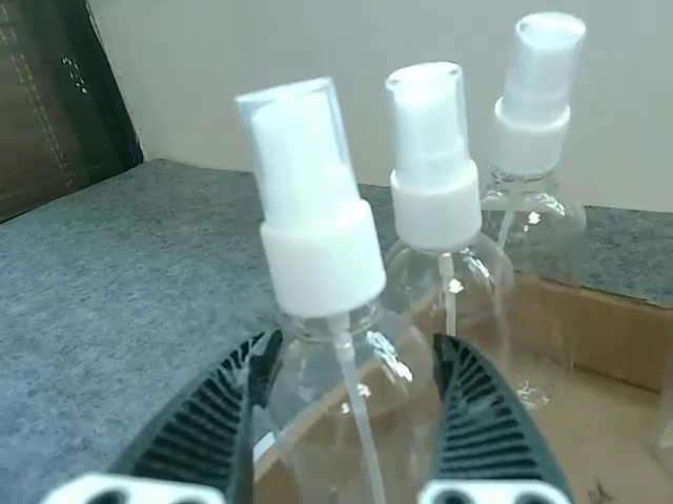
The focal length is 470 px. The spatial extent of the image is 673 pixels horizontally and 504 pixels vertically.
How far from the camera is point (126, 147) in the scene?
2.053ft

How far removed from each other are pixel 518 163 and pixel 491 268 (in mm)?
38

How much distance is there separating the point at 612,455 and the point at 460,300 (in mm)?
98

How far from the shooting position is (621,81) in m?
0.293

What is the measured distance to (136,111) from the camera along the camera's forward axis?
1.984 feet

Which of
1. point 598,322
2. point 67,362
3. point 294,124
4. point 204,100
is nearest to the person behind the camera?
point 294,124

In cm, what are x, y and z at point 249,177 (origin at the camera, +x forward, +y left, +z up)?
(51.2, 10.6, 8.1)

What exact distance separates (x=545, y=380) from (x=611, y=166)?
0.187 meters

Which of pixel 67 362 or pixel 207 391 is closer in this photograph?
pixel 207 391

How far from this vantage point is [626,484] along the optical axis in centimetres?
16.2

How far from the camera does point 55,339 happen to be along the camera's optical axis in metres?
0.302

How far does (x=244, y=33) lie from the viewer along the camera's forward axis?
44.3 cm

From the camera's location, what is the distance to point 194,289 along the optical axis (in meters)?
0.328

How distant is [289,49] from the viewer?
0.424 meters

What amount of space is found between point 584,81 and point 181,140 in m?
0.450

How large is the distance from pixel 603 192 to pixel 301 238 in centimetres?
29.9

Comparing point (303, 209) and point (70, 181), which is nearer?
point (303, 209)

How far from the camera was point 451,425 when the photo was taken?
0.090 meters

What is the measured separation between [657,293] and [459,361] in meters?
0.194

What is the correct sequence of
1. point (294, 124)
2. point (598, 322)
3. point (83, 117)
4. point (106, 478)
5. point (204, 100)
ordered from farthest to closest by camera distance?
1. point (83, 117)
2. point (204, 100)
3. point (598, 322)
4. point (294, 124)
5. point (106, 478)

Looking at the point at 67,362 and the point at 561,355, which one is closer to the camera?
the point at 561,355

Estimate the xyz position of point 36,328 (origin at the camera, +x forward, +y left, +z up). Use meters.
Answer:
(0.318, 0.209, -0.051)

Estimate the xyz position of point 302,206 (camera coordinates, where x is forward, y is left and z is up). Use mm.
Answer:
(99, 10, 10)
